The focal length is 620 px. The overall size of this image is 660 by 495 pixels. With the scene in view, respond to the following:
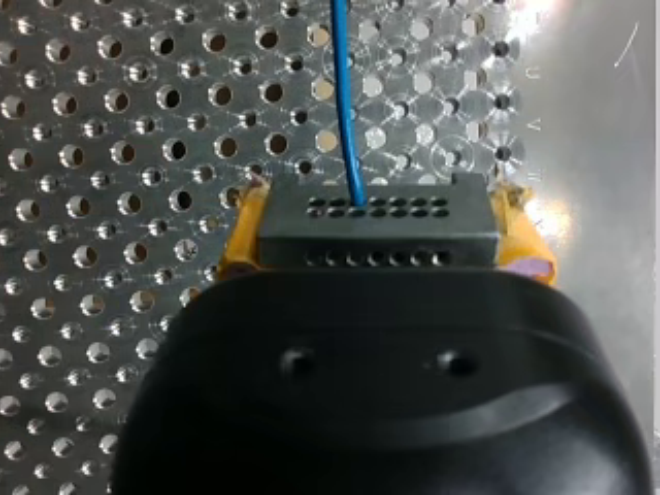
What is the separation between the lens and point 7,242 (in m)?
0.255

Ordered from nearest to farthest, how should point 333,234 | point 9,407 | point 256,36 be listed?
point 333,234
point 256,36
point 9,407

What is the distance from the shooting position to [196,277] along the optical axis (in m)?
0.255

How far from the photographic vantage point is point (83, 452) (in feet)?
0.872

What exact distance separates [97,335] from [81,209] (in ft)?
0.170

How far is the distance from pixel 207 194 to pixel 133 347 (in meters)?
0.071

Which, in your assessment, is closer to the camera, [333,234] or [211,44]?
[333,234]

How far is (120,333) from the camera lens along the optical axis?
0.259 m

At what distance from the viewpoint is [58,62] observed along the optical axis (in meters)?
0.245

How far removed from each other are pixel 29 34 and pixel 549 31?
20.1 centimetres

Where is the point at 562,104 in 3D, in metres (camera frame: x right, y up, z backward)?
(0.093, 0.057, -0.244)

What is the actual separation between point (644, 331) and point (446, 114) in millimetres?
123

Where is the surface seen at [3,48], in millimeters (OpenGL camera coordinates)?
(-125, 76, -245)

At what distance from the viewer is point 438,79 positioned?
243 mm

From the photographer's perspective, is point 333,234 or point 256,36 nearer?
point 333,234

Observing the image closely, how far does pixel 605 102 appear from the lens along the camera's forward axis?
24.4 cm

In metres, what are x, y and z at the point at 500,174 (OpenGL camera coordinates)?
(0.069, 0.030, -0.248)

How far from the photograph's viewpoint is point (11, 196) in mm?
252

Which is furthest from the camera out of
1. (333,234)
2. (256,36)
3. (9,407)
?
(9,407)

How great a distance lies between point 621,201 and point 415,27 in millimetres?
109

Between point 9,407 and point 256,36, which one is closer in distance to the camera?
point 256,36

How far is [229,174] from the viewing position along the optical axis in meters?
0.249

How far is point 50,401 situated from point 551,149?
231 millimetres
